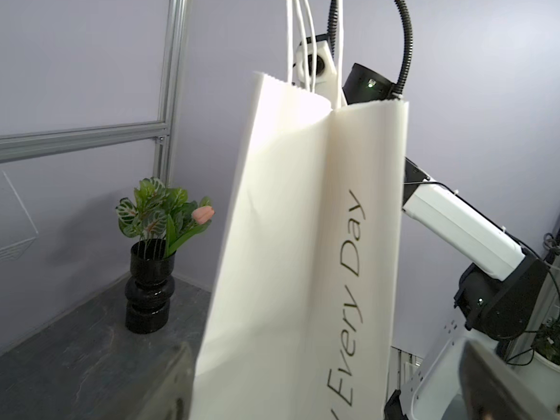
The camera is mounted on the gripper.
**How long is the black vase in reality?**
About 0.196 m

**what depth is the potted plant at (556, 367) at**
About 0.746 m

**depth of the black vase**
About 0.710 m

